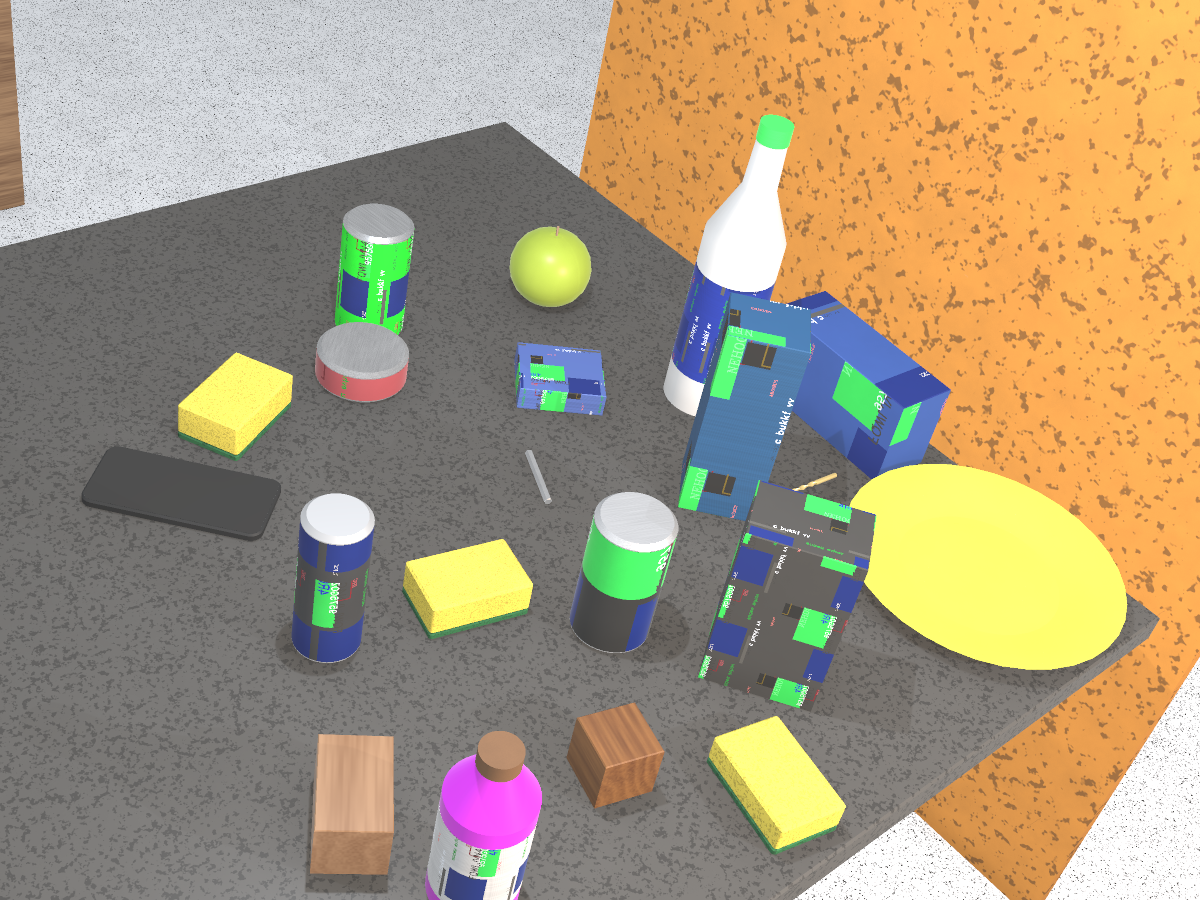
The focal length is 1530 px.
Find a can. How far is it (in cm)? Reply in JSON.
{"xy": [374, 266], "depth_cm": 141.8}
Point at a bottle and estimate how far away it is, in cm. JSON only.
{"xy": [731, 262], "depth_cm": 137.4}
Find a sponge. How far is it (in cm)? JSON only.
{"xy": [775, 784], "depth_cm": 111.8}
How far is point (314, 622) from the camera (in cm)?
113.6
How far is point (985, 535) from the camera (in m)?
1.420
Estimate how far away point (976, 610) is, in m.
1.339
